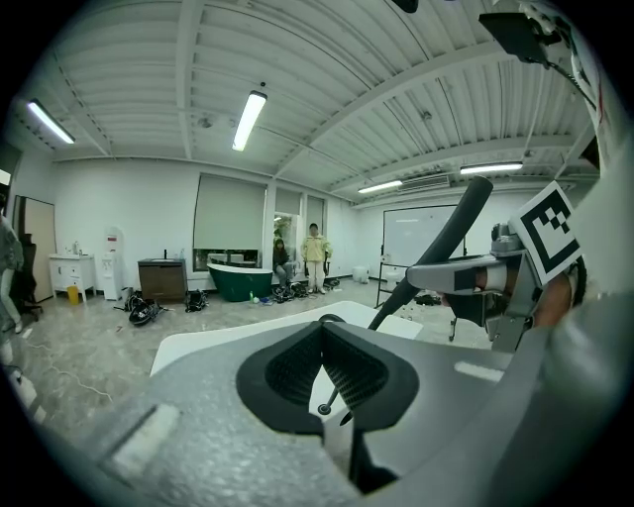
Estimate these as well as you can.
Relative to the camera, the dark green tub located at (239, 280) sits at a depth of 231 centimeters.
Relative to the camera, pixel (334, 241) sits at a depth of 447 centimeters.
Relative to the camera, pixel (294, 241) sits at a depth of 389 centimeters.
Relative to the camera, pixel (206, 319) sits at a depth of 162 centimeters.
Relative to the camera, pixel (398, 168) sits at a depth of 249 centimeters.
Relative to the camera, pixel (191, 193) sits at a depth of 230 centimeters.
